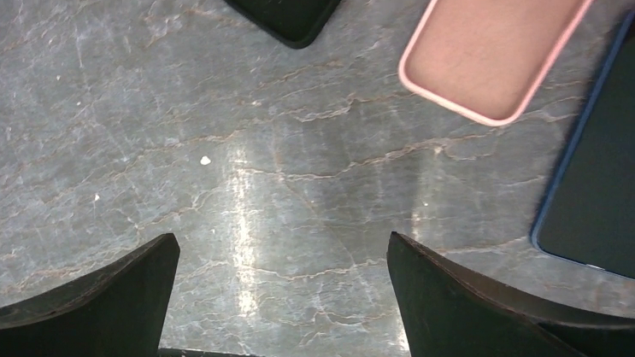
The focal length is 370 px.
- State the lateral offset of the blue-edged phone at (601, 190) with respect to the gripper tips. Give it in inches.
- 7.3 in to the right
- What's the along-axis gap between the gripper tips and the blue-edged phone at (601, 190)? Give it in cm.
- 5.6 cm
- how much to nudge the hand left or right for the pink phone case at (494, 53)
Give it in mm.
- 125 mm to the right
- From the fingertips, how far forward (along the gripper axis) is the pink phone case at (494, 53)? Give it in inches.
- 4.7 in
